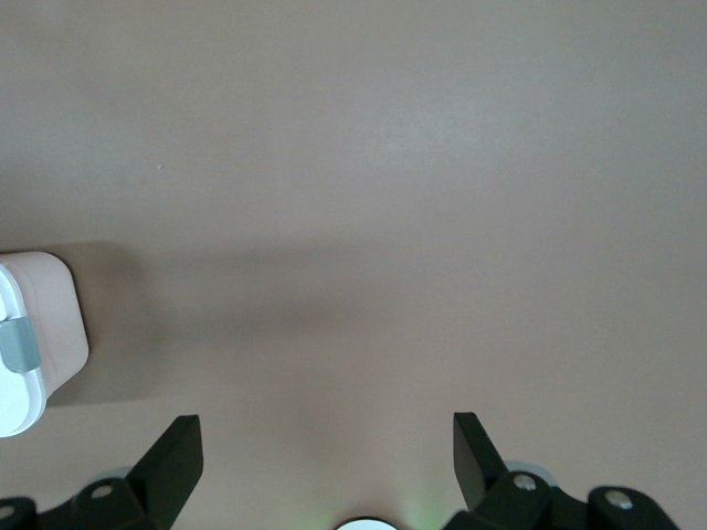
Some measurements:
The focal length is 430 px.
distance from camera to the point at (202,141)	23 in.
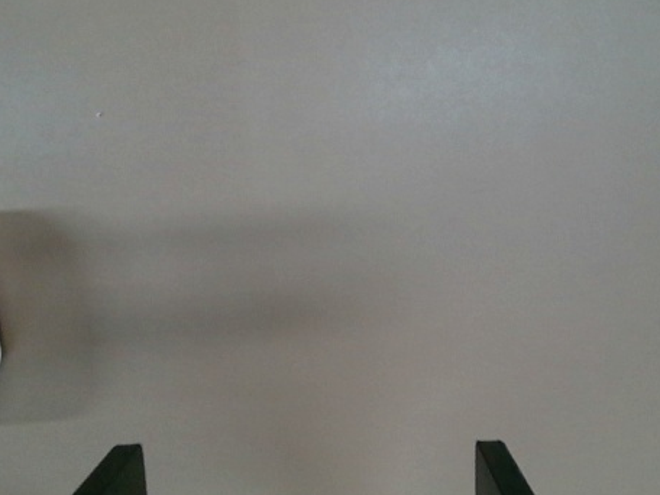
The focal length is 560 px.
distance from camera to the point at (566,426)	26 in.
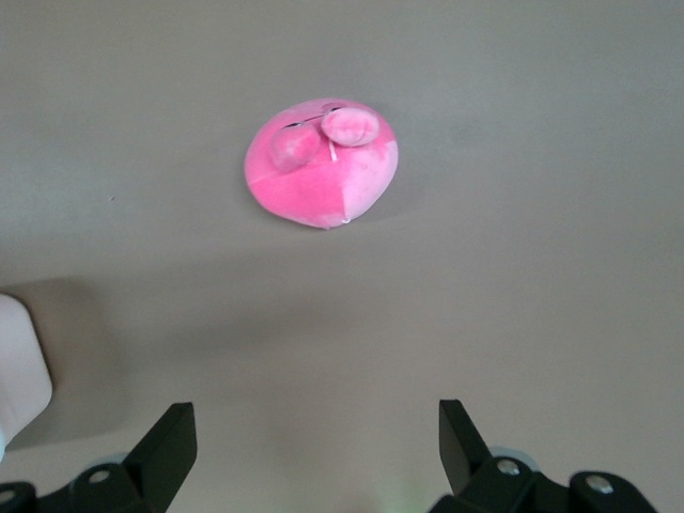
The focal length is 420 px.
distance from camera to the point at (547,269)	24 in.
